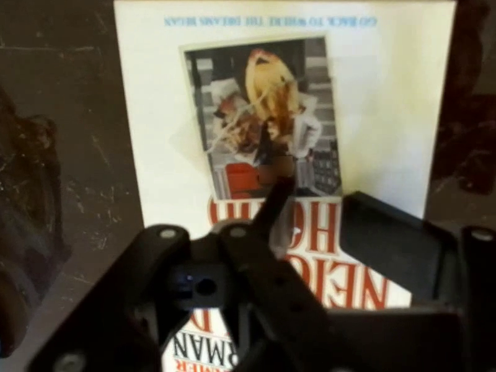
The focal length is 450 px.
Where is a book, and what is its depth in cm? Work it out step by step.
Location: (270, 76)
Endpoints: (132, 149), (432, 153)
Size in the image = √((432 − 132)² + (153 − 149)²) = 300 px
Physical size ≈ 10.0 cm
Depth = focal length × physical size / size in the image = 450 × 10.0 / 300 = 15.0 cm
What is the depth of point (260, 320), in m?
0.09
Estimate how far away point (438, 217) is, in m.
0.17
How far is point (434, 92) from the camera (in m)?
0.13
